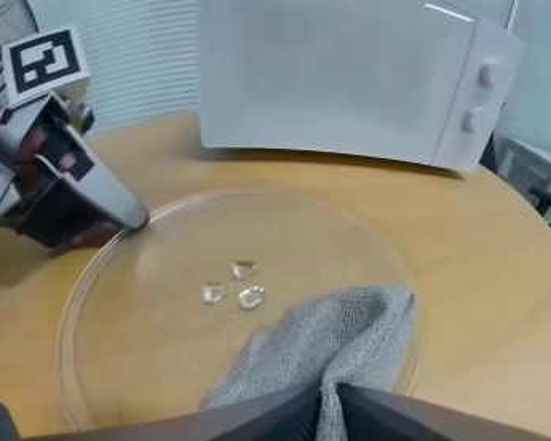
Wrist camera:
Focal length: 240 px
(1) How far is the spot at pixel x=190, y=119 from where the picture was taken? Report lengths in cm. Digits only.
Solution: 63.5
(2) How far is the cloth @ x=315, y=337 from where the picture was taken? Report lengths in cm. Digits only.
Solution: 11.4
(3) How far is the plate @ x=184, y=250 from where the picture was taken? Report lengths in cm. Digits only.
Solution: 20.1
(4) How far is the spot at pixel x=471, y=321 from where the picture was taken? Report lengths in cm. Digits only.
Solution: 13.3
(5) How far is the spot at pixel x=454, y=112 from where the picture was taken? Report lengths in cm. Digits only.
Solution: 29.8
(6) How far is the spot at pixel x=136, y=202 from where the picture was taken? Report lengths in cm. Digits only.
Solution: 20.3
